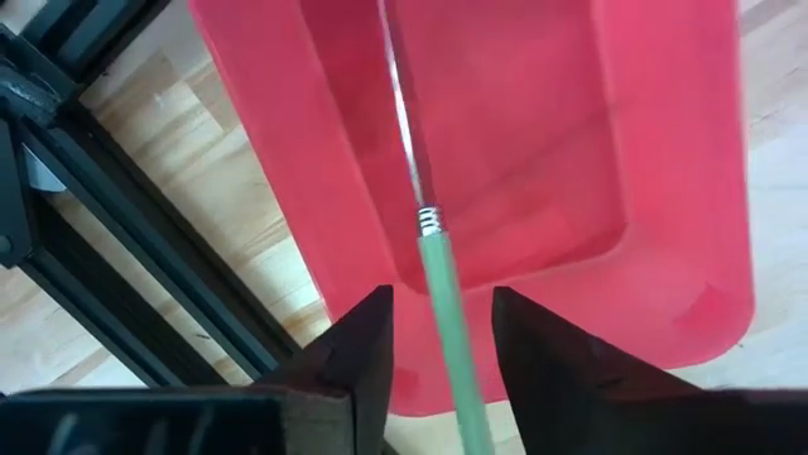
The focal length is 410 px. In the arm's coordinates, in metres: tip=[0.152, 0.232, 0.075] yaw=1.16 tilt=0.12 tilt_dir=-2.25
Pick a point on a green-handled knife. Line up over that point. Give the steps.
Green-handled knife: pixel (434, 258)
Spot straight below the gripper: (446, 279)
Offset right in the image ≈ -0.004 m
Offset up in the image ≈ 0.006 m
Image right, in the arm's axes = (cos(yaw), sin(yaw)) = (cos(1.16), sin(1.16)) = (0.399, 0.917)
Image up, in the arm's axes = (-sin(yaw), cos(yaw)) = (-0.917, 0.399)
Move = offset right × image right + offset up × image up = -0.004 × (0.399, 0.917) + 0.006 × (-0.917, 0.399) = (-0.007, -0.001) m
Target = tip + move = (0.152, 0.232) + (-0.007, -0.001) = (0.145, 0.231) m
Distance to move = √((-0.007)² + (-0.001)²) = 0.007 m
Lined up before moving (within 0.02 m)? 0.007 < 0.02, so yes
